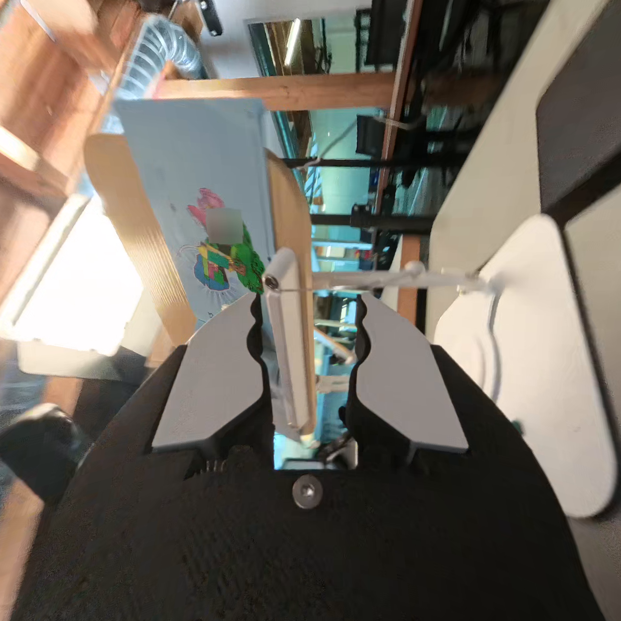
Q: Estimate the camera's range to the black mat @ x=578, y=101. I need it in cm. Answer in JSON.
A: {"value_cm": 14.9}
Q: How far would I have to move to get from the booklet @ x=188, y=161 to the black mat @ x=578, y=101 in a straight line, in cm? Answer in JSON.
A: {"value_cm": 23.6}
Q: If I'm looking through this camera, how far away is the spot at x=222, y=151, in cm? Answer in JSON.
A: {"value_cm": 15.6}
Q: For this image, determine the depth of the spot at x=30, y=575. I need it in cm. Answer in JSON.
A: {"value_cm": 177.3}
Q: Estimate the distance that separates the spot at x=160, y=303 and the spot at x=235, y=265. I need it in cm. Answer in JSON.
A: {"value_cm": 17.5}
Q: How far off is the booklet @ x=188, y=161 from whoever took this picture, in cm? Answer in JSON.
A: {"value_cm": 17.2}
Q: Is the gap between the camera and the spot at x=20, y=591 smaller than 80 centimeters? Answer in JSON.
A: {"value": false}
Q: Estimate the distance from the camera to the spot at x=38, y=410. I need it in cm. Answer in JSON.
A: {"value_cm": 19.2}
